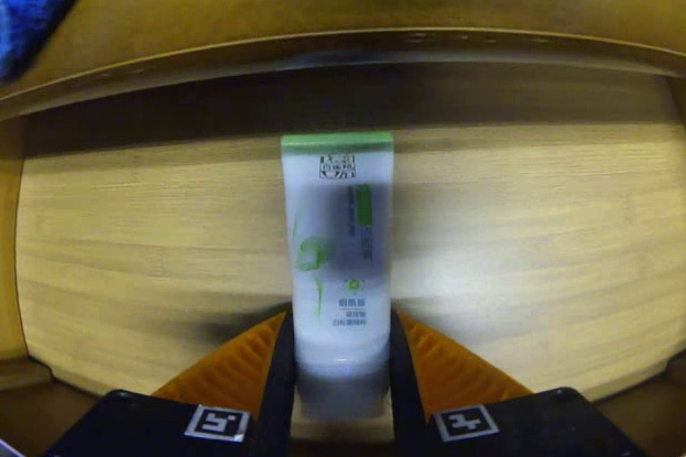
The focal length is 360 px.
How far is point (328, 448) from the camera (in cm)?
13.9
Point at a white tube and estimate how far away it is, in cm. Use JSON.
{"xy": [338, 254], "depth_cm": 11.7}
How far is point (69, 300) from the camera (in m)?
0.160
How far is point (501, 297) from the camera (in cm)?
15.2
